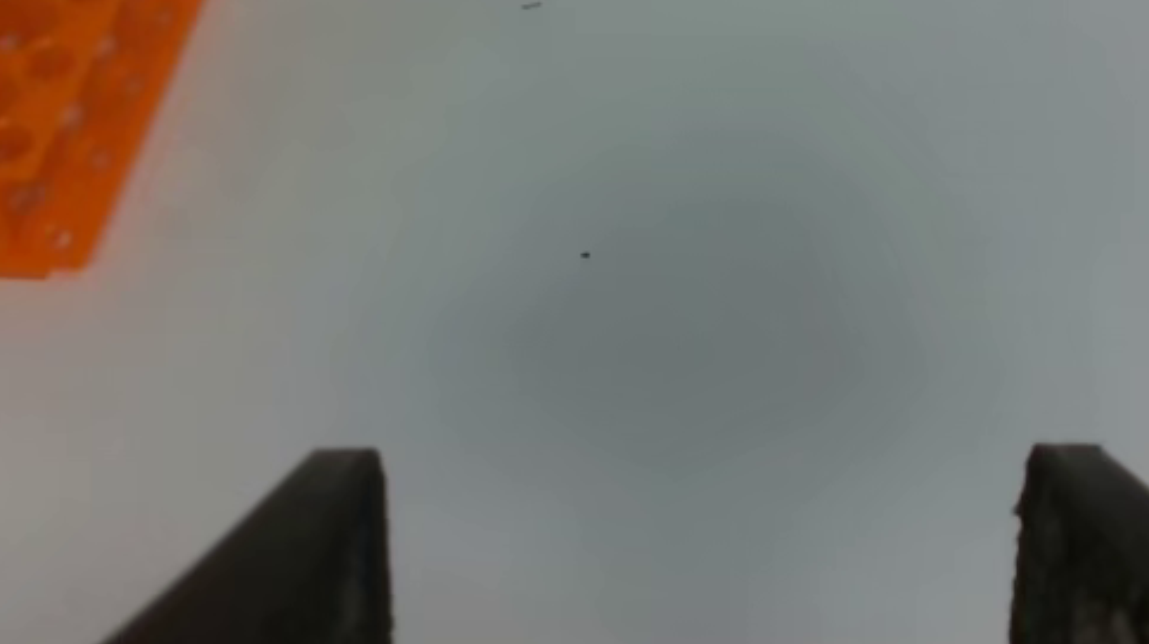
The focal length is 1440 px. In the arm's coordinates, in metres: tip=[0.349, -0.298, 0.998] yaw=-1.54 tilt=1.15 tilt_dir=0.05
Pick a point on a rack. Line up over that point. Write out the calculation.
Rack: at (13, 81)
Where the gripper would land: below the image
Gap right in the image ≈ -0.194 m
Gap up in the image ≈ 0.264 m
Image right, in the arm's axes = (cos(yaw), sin(yaw)) = (cos(-1.54), sin(-1.54)) = (0.031, -1.000)
Image up, in the arm's axes = (-sin(yaw), cos(yaw)) = (1.000, 0.031)
Move = gap right × image right + gap up × image up = -0.194 × (0.031, -1.000) + 0.264 × (1.000, 0.031) = (0.258, 0.202) m
Target = tip + move = (0.349, -0.298) + (0.258, 0.202) = (0.607, -0.096) m
Length of the move = √(0.258² + 0.202²) = 0.328 m
Lined up before the move (within 0.02 m)? 0.328 ≥ 0.02, so no
